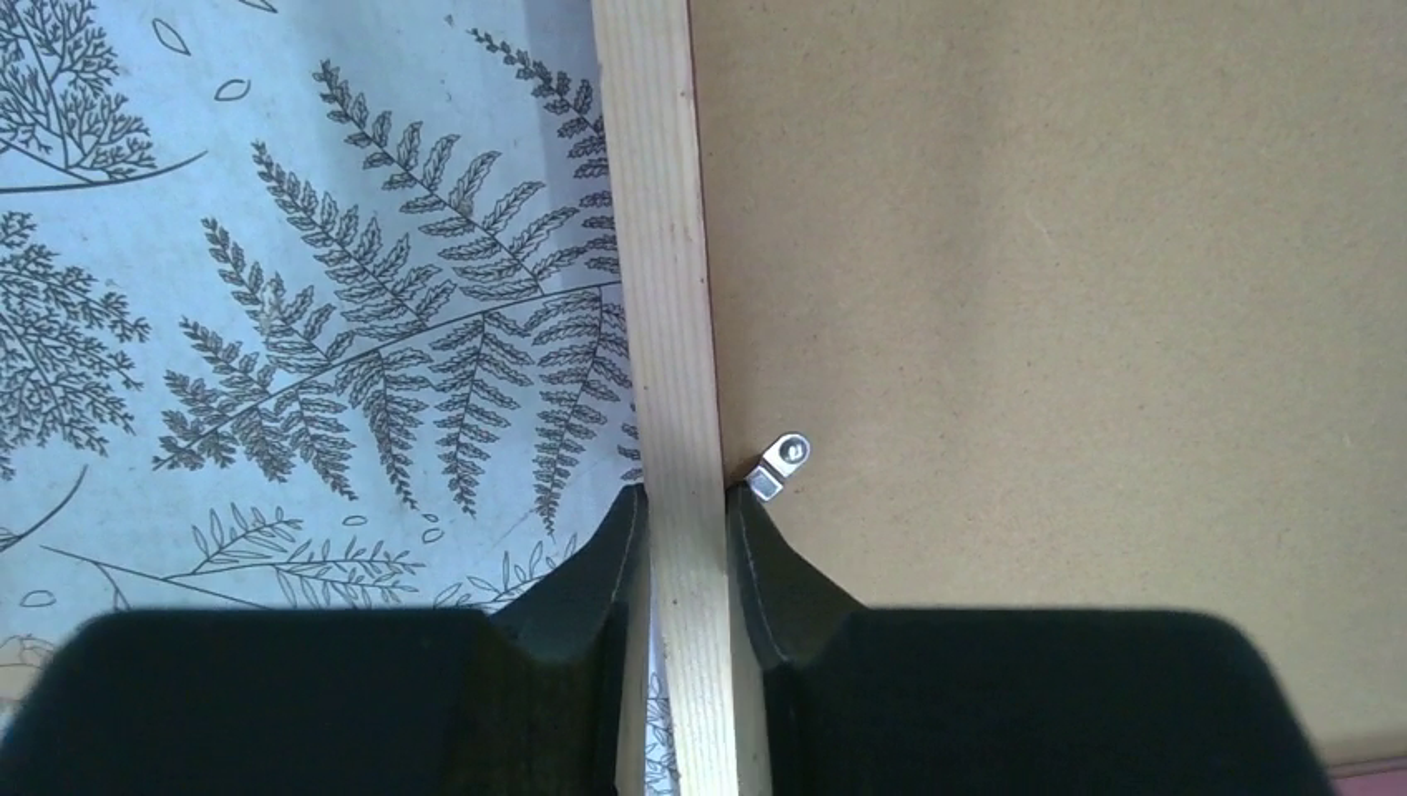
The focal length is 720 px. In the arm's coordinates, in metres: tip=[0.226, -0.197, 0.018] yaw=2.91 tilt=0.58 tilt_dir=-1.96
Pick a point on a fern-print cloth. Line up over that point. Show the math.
Fern-print cloth: pixel (319, 413)
Spot straight below the gripper: (696, 495)
Offset right in the picture ≈ -0.078 m
Offset up in the picture ≈ 0.017 m
Picture right, in the arm's axes = (cos(yaw), sin(yaw)) = (cos(2.91), sin(2.91)) = (-0.973, 0.230)
Picture up, in the arm's axes = (-sin(yaw), cos(yaw)) = (-0.230, -0.973)
Move = offset right × picture right + offset up × picture up = -0.078 × (-0.973, 0.230) + 0.017 × (-0.230, -0.973) = (0.072, -0.034) m
Goal = tip + move = (0.226, -0.197) + (0.072, -0.034) = (0.298, -0.231) m
Distance to move = √(0.072² + (-0.034)²) = 0.080 m
Lined up already (within 0.02 m)? 0.080 ≥ 0.02, so no
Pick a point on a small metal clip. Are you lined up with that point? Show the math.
Small metal clip: pixel (788, 451)
Spot straight below the gripper: (696, 495)
Offset right in the picture ≈ 0.021 m
Offset up in the picture ≈ 0.006 m
Picture right, in the arm's axes = (cos(yaw), sin(yaw)) = (cos(2.91), sin(2.91)) = (-0.973, 0.230)
Picture up, in the arm's axes = (-sin(yaw), cos(yaw)) = (-0.230, -0.973)
Move = offset right × picture right + offset up × picture up = 0.021 × (-0.973, 0.230) + 0.006 × (-0.230, -0.973) = (-0.022, -0.001) m
Goal = tip + move = (0.226, -0.197) + (-0.022, -0.001) = (0.204, -0.198) m
Distance to move = √((-0.022)² + (-0.001)²) = 0.022 m
Lined up (within 0.02 m)? 0.022 ≥ 0.02, so no
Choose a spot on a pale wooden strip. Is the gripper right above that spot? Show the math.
Pale wooden strip: pixel (671, 355)
Spot straight below the gripper: (696, 495)
Offset right in the picture ≈ -0.006 m
Offset up in the picture ≈ 0.033 m
Picture right, in the arm's axes = (cos(yaw), sin(yaw)) = (cos(2.91), sin(2.91)) = (-0.973, 0.230)
Picture up, in the arm's axes = (-sin(yaw), cos(yaw)) = (-0.230, -0.973)
Move = offset right × picture right + offset up × picture up = -0.006 × (-0.973, 0.230) + 0.033 × (-0.230, -0.973) = (-0.002, -0.033) m
Goal = tip + move = (0.226, -0.197) + (-0.002, -0.033) = (0.224, -0.230) m
Distance to move = √((-0.002)² + (-0.033)²) = 0.033 m
Lined up (within 0.02 m)? 0.033 ≥ 0.02, so no
